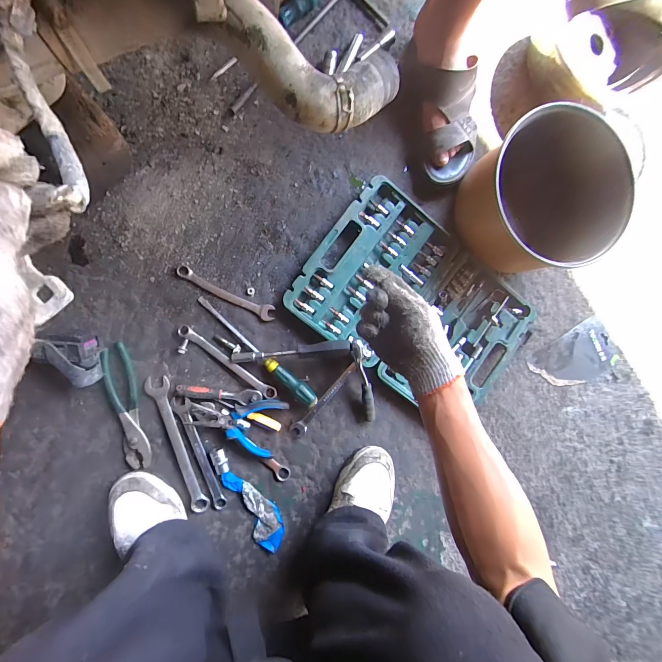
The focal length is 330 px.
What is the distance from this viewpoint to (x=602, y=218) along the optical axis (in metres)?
0.534

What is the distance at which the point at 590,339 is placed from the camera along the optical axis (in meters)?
0.671

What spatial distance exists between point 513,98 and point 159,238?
0.708m

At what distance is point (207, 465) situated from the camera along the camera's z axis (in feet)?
1.731

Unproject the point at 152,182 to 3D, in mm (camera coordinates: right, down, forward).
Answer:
(-277, -230, 513)

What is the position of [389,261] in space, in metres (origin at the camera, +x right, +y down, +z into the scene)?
(0.099, -0.118, 0.562)

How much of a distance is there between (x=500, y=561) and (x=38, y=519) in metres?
0.639

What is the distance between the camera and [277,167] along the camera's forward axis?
1.797 feet

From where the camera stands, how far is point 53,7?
250mm

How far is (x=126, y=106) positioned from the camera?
505 mm

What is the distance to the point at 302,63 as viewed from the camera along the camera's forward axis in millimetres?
281

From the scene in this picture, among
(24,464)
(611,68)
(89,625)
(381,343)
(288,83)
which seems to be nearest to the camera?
(89,625)

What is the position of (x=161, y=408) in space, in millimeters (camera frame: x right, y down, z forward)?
(-266, 121, 519)

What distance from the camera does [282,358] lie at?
553 mm

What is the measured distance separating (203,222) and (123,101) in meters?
0.212

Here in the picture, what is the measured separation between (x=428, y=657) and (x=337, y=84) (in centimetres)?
40.5

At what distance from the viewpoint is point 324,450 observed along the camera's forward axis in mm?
574

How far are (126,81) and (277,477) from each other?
0.665m

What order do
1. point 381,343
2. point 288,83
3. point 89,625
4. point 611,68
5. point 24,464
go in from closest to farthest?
point 89,625, point 288,83, point 381,343, point 24,464, point 611,68

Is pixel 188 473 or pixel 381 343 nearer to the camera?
pixel 381 343

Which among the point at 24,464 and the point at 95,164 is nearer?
the point at 95,164

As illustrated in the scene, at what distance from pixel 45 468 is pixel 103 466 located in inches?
3.12

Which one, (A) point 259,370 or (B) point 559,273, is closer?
(A) point 259,370
